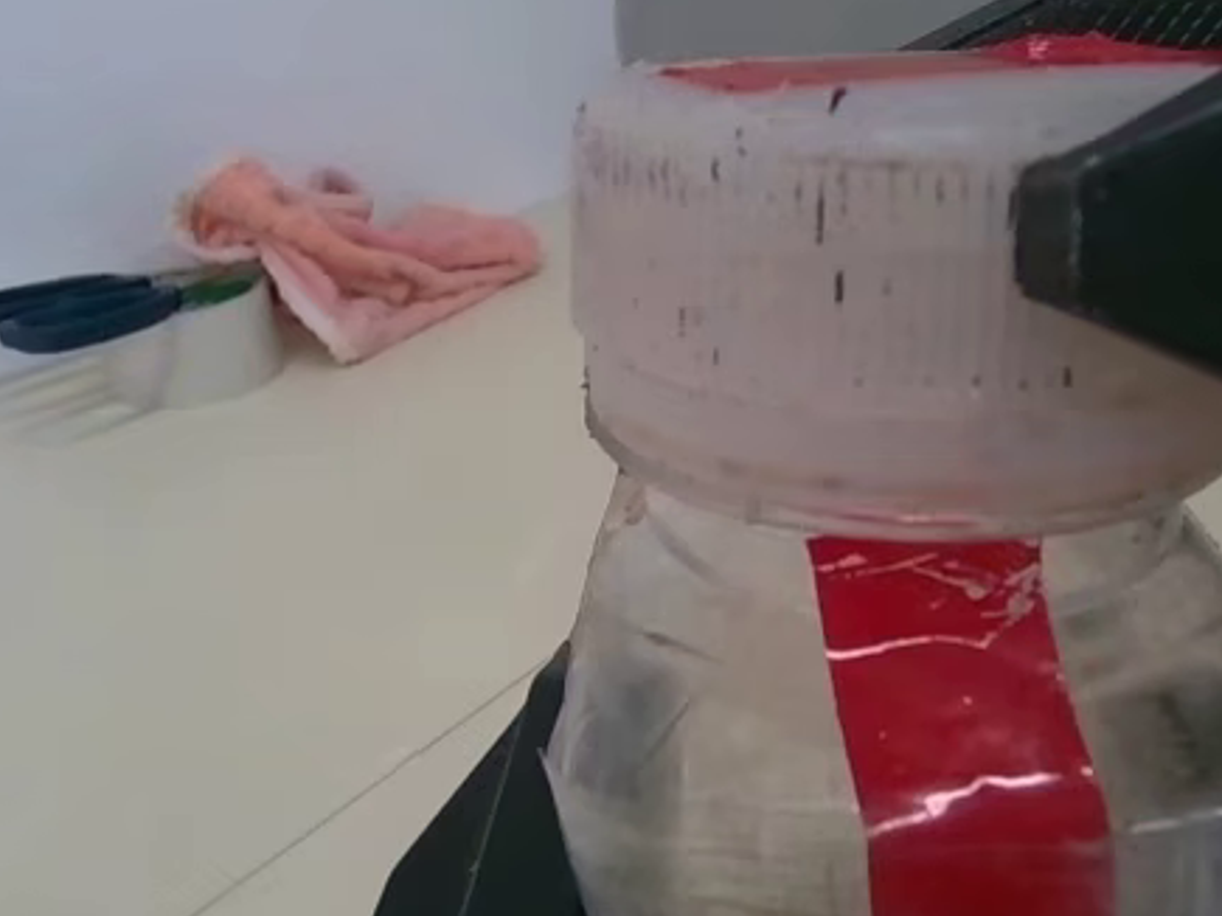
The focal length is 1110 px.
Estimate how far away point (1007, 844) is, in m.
0.055
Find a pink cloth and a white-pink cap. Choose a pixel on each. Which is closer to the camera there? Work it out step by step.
Pink cloth: at (369, 285), depth ≈ 55.3 cm
White-pink cap: at (818, 349), depth ≈ 5.5 cm
Depths: 5.5 < 55.3
Answer: white-pink cap
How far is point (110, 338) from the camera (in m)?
0.462
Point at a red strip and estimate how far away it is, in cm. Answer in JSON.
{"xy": [981, 796], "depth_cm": 5.4}
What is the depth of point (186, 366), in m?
0.490
